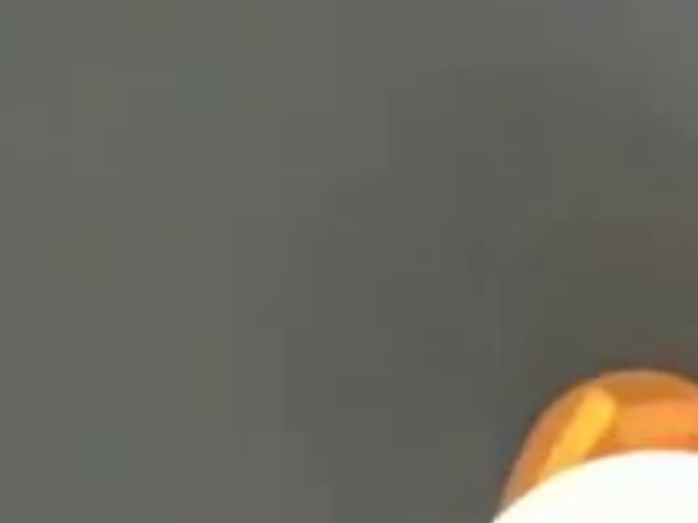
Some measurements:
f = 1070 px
<question>Quick check: how far is the point at (518, 97) from the point at (623, 350)?
(A) 2.8 centimeters
(B) 1.9 centimeters
(C) 4.2 centimeters
(D) 1.3 centimeters</question>
<answer>(C) 4.2 centimeters</answer>
<question>The point at (623, 350) is how far from the camera?
(A) 16.1 centimeters
(B) 35.3 centimeters</question>
<answer>(A) 16.1 centimeters</answer>
<question>Find the real distance, not the image one, between the point at (169, 343) and the point at (80, 508).
(A) 23.2 centimeters
(B) 3.3 centimeters
(C) 6.3 centimeters
(D) 12.1 centimeters</question>
<answer>(B) 3.3 centimeters</answer>
